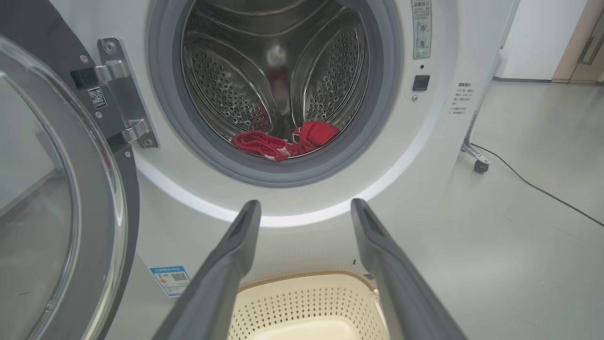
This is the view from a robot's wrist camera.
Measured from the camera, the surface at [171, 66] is 26.1cm away.
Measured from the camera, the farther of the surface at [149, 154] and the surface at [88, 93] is the surface at [149, 154].
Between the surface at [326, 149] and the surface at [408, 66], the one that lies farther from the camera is the surface at [326, 149].
